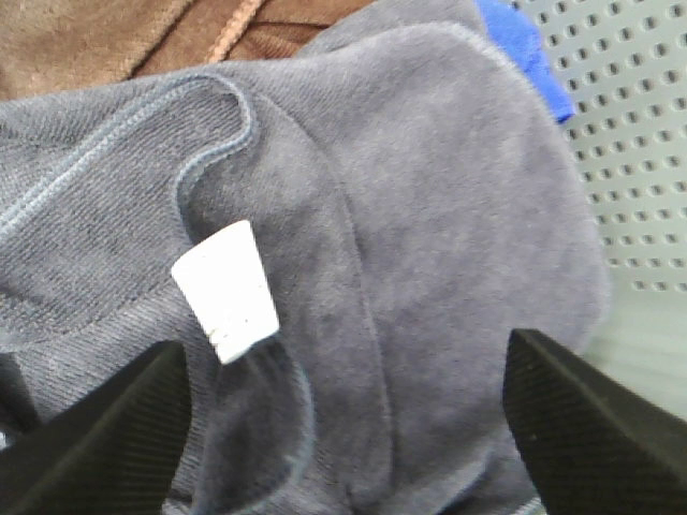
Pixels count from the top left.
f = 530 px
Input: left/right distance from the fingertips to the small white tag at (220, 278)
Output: Looks like 0.026 m left.
